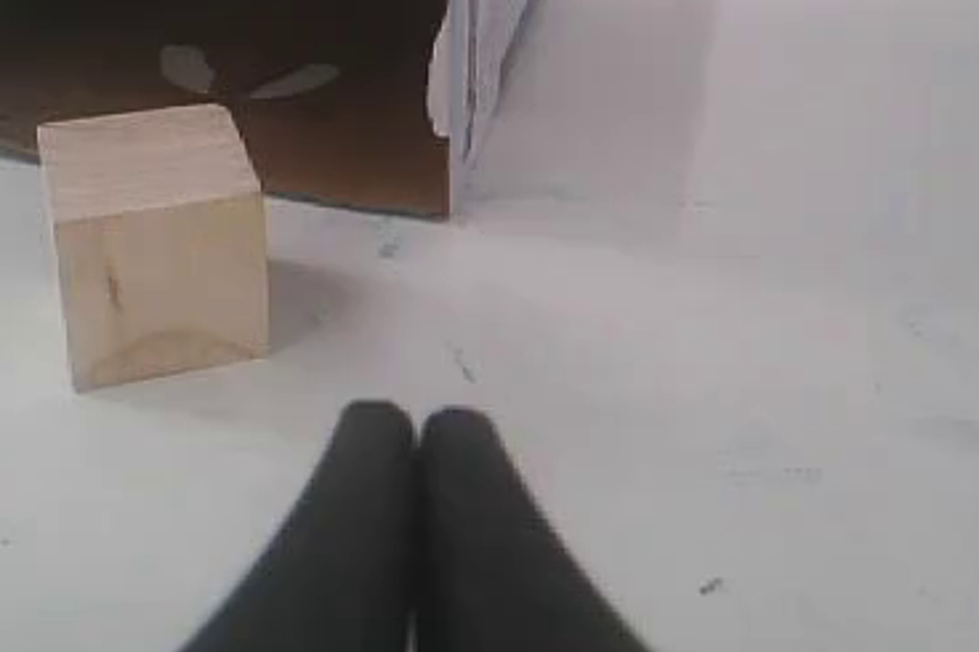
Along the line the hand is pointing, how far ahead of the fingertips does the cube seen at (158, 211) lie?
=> 244 mm.
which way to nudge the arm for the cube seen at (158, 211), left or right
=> Left.
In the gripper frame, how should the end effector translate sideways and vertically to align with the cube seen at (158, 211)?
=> Left: 71 mm and down: 73 mm.
